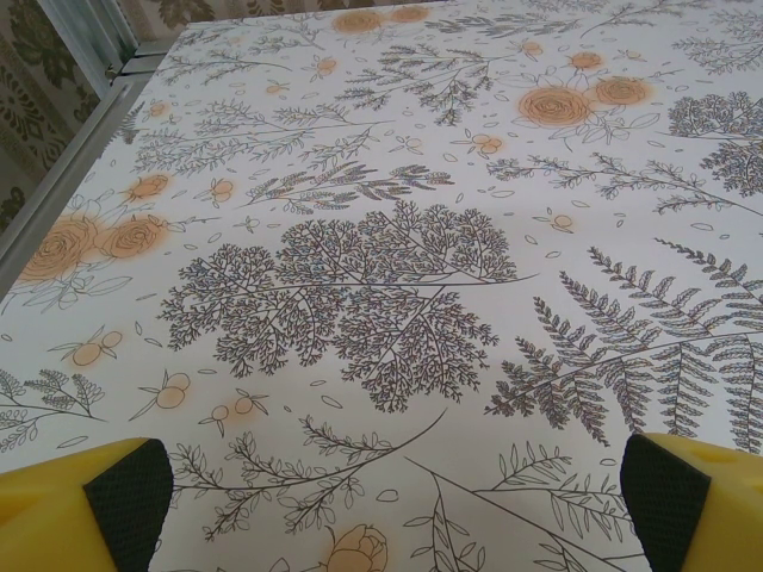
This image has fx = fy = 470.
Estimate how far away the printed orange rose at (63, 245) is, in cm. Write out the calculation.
Actual span ≈ 4.1 cm
Edges: (30, 279), (89, 220)
Apparent span = sqrt((89 - 30)^2 + (279 - 220)^2) = 83 px
Distance from the camera = focal length * actual span / apparent span = 470 * 4.1 / 83 = 23.2 cm
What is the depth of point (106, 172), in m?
0.28
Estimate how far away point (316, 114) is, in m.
0.29
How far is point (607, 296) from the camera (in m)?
0.19
